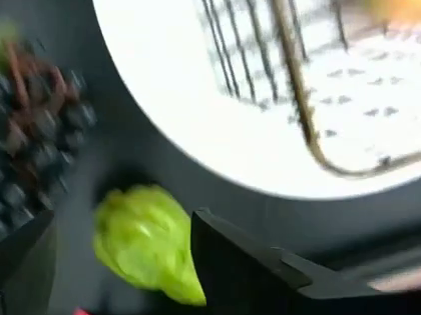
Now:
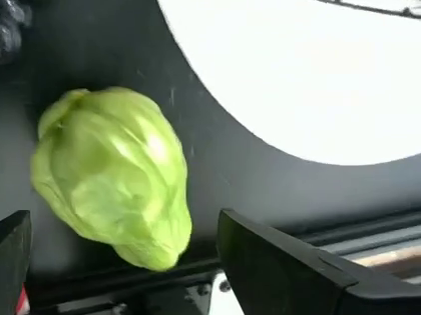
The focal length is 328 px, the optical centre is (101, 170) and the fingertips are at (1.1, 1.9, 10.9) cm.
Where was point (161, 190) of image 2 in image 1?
[173, 248]
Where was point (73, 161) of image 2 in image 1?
[113, 240]
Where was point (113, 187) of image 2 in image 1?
[140, 252]
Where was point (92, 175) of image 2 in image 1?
[126, 247]
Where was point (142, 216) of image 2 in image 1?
[165, 268]
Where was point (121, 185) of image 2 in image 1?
[145, 250]
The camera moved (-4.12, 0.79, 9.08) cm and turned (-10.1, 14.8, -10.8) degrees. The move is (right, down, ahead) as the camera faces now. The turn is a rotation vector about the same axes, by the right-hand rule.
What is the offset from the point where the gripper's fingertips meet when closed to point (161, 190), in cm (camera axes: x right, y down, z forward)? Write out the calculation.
In image 1: (173, 248)
Lens distortion: small
Corrected for the turn = (173, 248) rotated by (10.1, -14.8, 10.8) degrees = (77, 192)
Shift in x = 77 - 161 = -84 px
Pixels from centre = 77 - 101 = -24 px
Depth = (focal length × move right - pixels from centre × move ahead) / shift = (328 × (-4.12) - (-24) × 9.08) / (-84) = (-1351.36 - (-217.92)) / (-84) = -1133.44 / (-84) = 13.5 cm
Right of the camera = (x - centre x) × depth / focal length = (161 - 101) × 13.5 / 328 = 2.5 cm
Down from the camera = (y - centre y) × depth / focal length = (190 - 170) × 13.5 / 328 = 0.8 cm
From the fingertips = (right, down, depth) - fingertips = (2.5, 0.8, 13.5) - (1.1, 1.9, 10.9) = (1.4, -1.1, 2.6) cm
Would closing now pinch that exact spot? no
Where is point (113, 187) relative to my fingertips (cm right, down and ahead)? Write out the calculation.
In image 1: (140, 252)
Lens distortion: small
Corrected for the turn = (140, 252) rotated by (10.1, -14.8, 10.8) degrees = (45, 191)
Shift in x = 45 - 113 = -68 px
Pixels from centre = 45 - 101 = -56 px
Depth = (focal length × move right - pixels from centre × move ahead) / shift = (328 × (-4.12) - (-56) × 9.08) / (-68) = (-1351.36 - (-508.48)) / (-68) = -842.88 / (-68) = 12.4 cm
Right of the camera = (x - centre x) × depth / focal length = (113 - 101) × 12.4 / 328 = 0.5 cm
Down from the camera = (y - centre y) × depth / focal length = (187 - 170) × 12.4 / 328 = 0.6 cm
From the fingertips = (right, down, depth) - fingertips = (0.5, 0.6, 12.4) - (1.1, 1.9, 10.9) = (-0.6, -1.3, 1.5) cm
Would closing now pinch that exact spot? no
